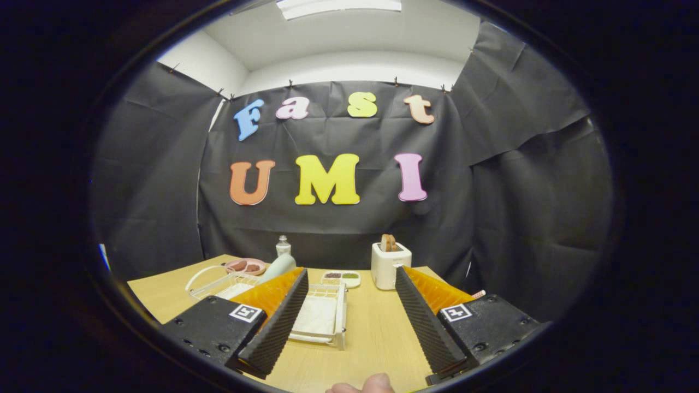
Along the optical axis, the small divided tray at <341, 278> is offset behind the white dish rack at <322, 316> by 292 mm.
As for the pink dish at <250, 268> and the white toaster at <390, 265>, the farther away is the pink dish.
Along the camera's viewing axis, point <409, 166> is 920 mm out.
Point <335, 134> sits 925 mm from the camera.
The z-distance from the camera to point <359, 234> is 889 mm.
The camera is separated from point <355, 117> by 942 mm.
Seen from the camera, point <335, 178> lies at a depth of 911 mm.
